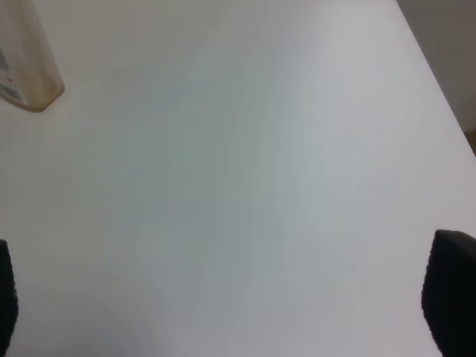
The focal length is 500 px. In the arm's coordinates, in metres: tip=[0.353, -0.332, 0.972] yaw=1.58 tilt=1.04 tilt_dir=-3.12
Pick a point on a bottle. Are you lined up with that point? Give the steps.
Bottle: at (2, 38)
Where the gripper would land if lowered vertically: below the picture
Error right in the picture ≈ -0.149 m
Error up in the picture ≈ 0.237 m
Picture right, in the arm's axes = (cos(yaw), sin(yaw)) = (cos(1.58), sin(1.58)) = (-0.009, 1.000)
Picture up, in the arm's axes = (-sin(yaw), cos(yaw)) = (-1.000, -0.009)
Move = error right · picture right + error up · picture up = -0.149 · (-0.009, 1.000) + 0.237 · (-1.000, -0.009) = (-0.236, -0.151) m
Target = tip + move = (0.353, -0.332) + (-0.236, -0.151) = (0.117, -0.483) m
Length of the move = √((-0.236)² + (-0.151)²) = 0.280 m
Lined up (within 0.02 m)? 0.280 ≥ 0.02, so no
